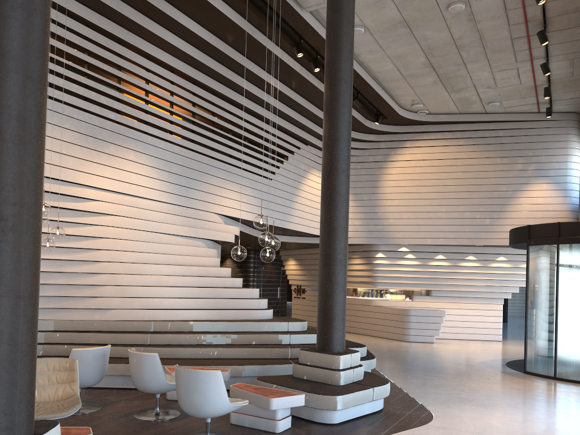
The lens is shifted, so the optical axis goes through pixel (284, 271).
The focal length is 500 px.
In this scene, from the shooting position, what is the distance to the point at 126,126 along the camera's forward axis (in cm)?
792

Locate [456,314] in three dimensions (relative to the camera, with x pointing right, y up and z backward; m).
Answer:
(5.11, -1.26, -14.79)

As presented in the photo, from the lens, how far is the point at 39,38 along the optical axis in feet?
8.76

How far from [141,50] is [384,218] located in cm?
826

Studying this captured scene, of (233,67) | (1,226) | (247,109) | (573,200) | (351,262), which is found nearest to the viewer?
(1,226)

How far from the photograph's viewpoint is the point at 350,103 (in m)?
6.48

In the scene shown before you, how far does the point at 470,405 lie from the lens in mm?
6717

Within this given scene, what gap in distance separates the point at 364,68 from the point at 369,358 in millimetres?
6217

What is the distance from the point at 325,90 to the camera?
650cm

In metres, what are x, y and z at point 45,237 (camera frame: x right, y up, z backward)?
(-3.35, 0.48, -7.02)

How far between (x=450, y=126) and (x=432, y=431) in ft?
33.4

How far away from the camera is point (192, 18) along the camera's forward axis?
26.4 ft

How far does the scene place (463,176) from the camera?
13.5 metres

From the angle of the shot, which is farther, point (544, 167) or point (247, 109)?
point (544, 167)

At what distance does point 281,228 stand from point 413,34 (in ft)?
17.3

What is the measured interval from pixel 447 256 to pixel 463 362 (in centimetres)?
454

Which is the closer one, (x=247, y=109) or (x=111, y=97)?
(x=111, y=97)

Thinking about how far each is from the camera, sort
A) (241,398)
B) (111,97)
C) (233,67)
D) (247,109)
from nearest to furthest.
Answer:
(241,398) < (111,97) < (233,67) < (247,109)

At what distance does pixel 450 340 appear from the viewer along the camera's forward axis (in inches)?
575

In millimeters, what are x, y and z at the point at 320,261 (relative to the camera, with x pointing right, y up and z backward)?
(468, 131, -6478)

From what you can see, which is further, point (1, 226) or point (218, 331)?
point (218, 331)

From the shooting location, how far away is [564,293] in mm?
8700

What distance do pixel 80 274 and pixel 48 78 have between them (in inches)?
110
